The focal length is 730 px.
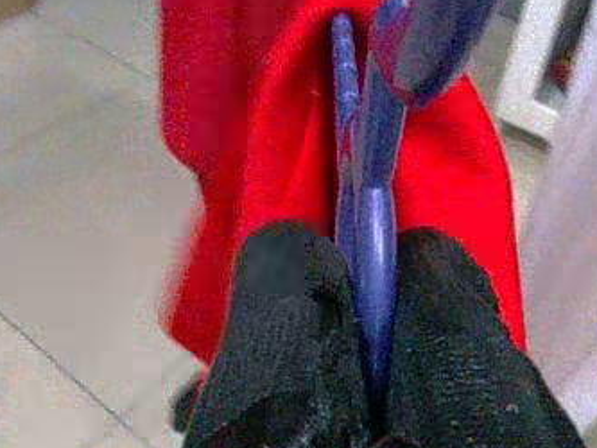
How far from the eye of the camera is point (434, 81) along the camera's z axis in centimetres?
5.9

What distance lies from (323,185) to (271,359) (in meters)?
0.07

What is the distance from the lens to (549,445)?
0.06 meters

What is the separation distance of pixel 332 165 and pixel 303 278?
57mm

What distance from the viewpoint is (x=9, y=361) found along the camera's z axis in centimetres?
98.8

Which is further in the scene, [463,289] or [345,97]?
[345,97]

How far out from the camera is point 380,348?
0.08 meters

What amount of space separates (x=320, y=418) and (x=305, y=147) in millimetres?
78

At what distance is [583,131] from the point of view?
542 mm

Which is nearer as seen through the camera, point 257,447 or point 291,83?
point 257,447

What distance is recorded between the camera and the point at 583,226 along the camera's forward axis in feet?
1.86

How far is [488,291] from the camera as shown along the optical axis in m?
0.08

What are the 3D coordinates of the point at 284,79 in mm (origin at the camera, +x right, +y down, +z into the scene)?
(-3, -27, 136)

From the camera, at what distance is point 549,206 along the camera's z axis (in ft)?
1.95

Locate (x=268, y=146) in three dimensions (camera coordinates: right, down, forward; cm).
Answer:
(-0.6, -1.5, 13.7)

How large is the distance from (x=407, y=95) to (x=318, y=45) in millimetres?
77

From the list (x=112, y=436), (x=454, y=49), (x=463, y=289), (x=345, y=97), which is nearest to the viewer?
(x=454, y=49)
